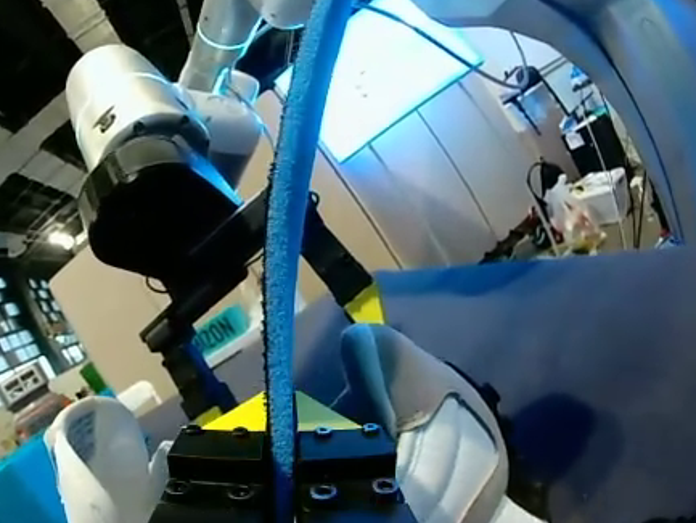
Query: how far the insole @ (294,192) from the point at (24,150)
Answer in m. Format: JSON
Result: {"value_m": 5.75}
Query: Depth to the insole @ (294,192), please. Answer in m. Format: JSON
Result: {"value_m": 0.07}
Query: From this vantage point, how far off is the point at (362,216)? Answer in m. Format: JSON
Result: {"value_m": 2.14}
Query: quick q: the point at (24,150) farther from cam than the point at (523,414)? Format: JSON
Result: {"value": true}
